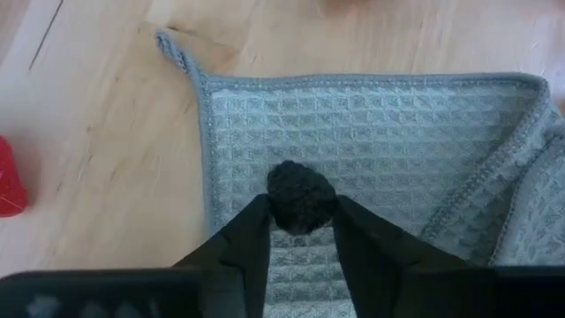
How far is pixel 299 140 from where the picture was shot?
0.114 meters

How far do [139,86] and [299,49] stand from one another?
67 mm

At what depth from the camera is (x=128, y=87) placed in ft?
0.378

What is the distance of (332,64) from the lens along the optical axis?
12.2cm

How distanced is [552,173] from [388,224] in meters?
0.068

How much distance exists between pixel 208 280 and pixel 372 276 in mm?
53

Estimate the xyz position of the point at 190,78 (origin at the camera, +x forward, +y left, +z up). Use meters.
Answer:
(0.117, 0.037, 0.032)

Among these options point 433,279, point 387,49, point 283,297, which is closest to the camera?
point 433,279

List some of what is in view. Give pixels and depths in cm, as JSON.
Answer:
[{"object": "dark berry", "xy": [300, 196], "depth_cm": 9.8}, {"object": "grey cloth", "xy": [398, 142], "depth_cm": 11.6}]

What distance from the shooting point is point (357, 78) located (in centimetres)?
12.0

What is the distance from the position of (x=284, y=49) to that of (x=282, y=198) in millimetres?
64

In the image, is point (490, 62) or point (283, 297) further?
point (490, 62)

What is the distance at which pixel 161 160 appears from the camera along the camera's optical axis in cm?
11.2

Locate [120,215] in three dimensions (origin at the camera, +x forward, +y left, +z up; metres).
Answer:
(0.108, 0.061, -0.022)

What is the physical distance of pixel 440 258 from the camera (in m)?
0.064

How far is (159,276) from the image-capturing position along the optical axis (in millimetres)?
34

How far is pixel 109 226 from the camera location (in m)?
0.107

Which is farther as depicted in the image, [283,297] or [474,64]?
[474,64]
